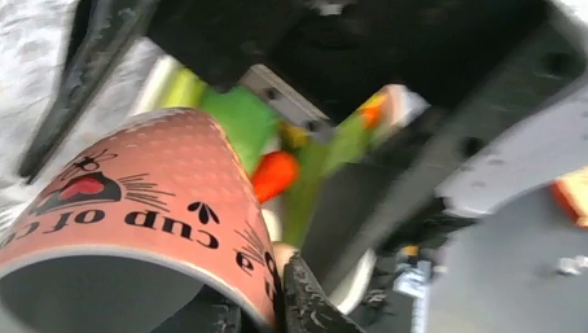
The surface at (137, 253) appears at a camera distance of 4 inches.
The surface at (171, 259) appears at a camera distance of 4 inches.
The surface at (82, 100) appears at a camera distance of 5 inches.
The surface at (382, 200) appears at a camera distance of 7 inches.
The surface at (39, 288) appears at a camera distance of 5 inches.
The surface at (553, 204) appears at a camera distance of 36 inches.
